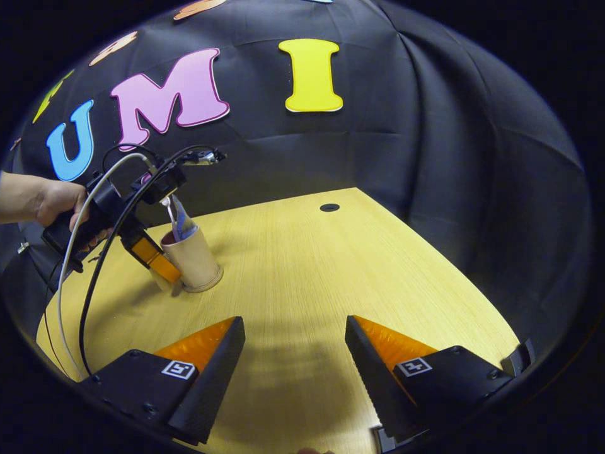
1. How far into the scene is the spot at pixel (x=271, y=327), counting from the camera? Measure in cm.
22.6
2. I want to know how far the spot at pixel (x=280, y=100) is from the camera. Measure in cm.
45.3
3. So how much further back is the spot at pixel (x=295, y=86) than the spot at pixel (x=164, y=280), then? Measure in cm.
15.6
4. If I'm looking through this camera, how far away is the spot at pixel (x=309, y=349)? Measure in cm.
19.2
